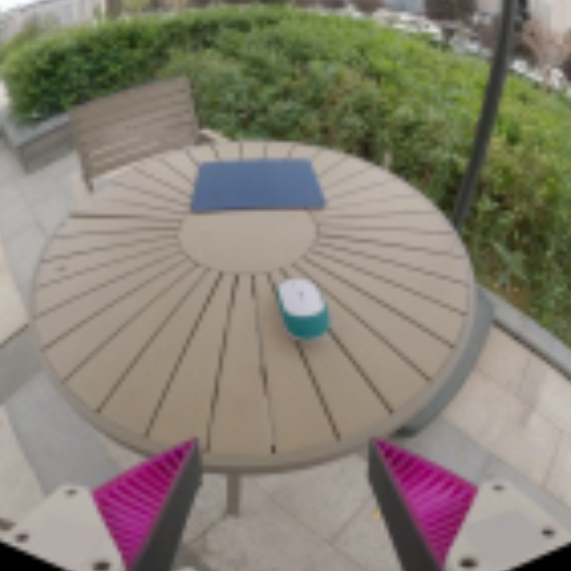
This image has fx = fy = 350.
Q: From the camera, how far is the flat dark blue mat at (257, 188) in cm? No need to be exact. Just the number.
A: 70
Q: Which of the spot at pixel (411, 168) or the spot at pixel (459, 406) is the shorter distance from the camera?
A: spot at pixel (459, 406)
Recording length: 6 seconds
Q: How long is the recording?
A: 6 seconds
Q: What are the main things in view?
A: Table, chair, dark blue mat, white and teal object, hedge, pole, paving, gripper fingers
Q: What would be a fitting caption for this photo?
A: Gripper facing a round patio table
Q: Where along the depth axis is the spot at pixel (455, 216), counting from the camera in cm? No need to be exact. Just the number.
A: 110
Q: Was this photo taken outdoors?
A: Yes, it was taken outdoors.
Q: Is the spot at pixel (127, 419) in front of the round table at (180, 325), as seen from the camera?
A: yes
